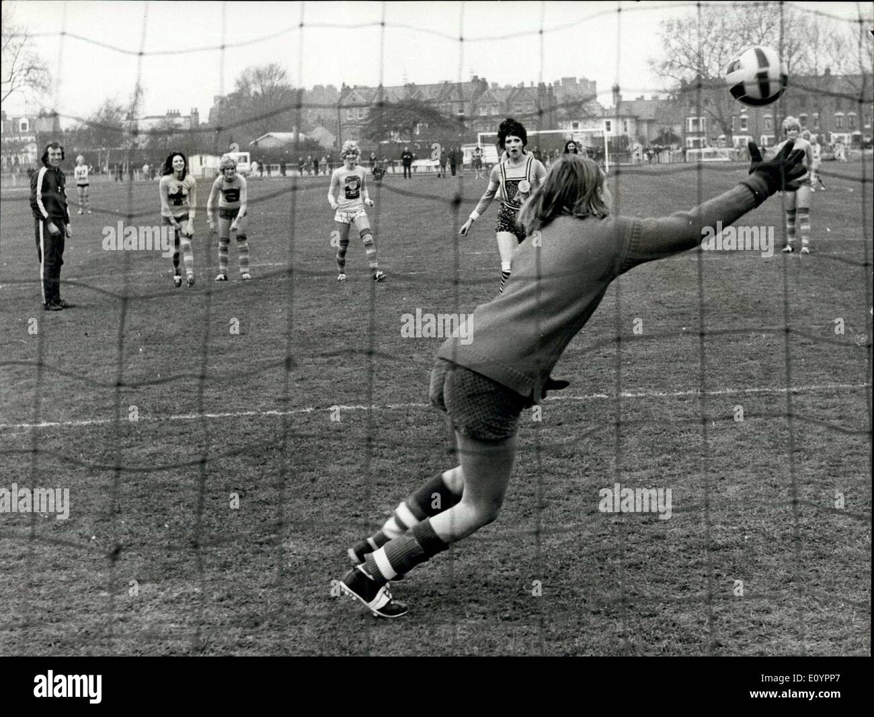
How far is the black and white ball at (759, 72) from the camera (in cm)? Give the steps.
Endpoints: (724, 76), (787, 76)
Real span: about 30.8 cm
Apparent span = 787 - 724 = 63 px
Focal length: about 1050 px
Depth = focal length * real span / apparent span = 1050 * 30.8 / 63 = 513.3 cm
